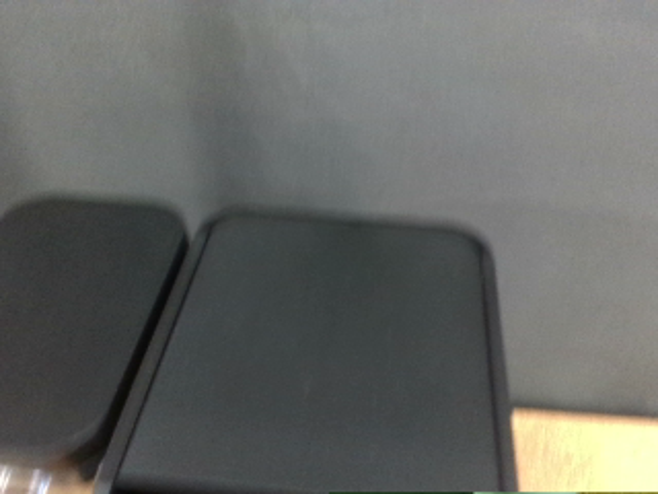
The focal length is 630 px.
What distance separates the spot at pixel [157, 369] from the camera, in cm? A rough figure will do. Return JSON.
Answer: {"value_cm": 21}
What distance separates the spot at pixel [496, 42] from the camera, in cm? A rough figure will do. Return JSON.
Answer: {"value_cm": 36}
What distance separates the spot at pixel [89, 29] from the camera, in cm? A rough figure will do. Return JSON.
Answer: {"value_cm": 37}
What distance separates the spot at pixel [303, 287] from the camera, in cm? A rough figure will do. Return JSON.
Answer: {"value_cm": 23}
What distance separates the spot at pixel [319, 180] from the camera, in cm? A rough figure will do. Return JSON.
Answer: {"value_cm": 41}
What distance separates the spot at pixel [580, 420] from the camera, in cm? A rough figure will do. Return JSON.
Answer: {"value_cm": 53}
